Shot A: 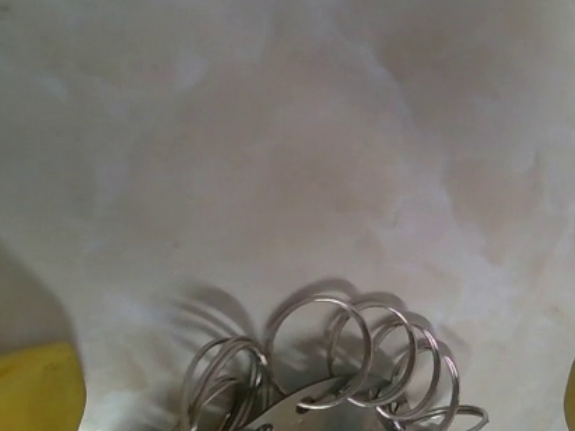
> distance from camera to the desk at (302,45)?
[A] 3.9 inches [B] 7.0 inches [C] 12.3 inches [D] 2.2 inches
A
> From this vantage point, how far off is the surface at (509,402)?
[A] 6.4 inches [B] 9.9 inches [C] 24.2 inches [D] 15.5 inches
A
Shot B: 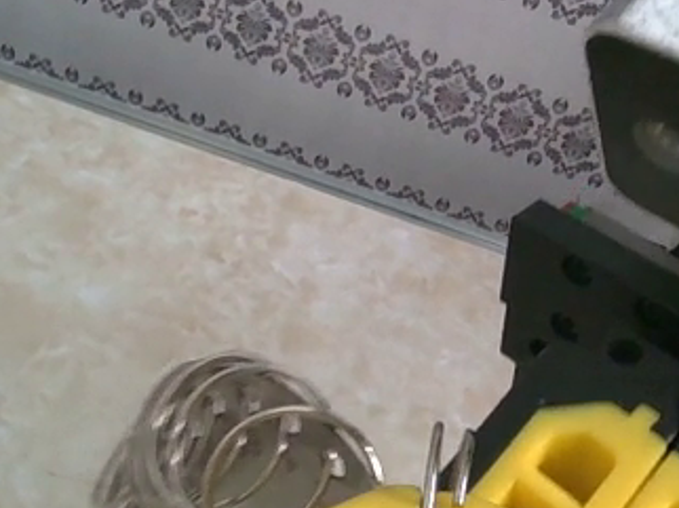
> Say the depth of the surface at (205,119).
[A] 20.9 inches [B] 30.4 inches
B
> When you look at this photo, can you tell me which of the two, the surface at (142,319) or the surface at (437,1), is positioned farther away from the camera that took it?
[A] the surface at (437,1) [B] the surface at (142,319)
A
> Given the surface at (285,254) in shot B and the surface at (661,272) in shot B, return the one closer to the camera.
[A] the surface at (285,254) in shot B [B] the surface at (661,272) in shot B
B
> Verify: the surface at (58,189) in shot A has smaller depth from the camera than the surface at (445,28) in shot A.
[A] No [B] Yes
B
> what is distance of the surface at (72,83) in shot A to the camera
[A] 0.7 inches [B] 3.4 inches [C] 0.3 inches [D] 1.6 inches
B
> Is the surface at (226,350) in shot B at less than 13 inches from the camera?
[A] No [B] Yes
A
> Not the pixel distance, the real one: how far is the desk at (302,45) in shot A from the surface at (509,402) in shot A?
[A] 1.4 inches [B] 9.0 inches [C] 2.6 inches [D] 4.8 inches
D
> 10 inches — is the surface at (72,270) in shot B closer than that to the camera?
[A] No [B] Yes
A
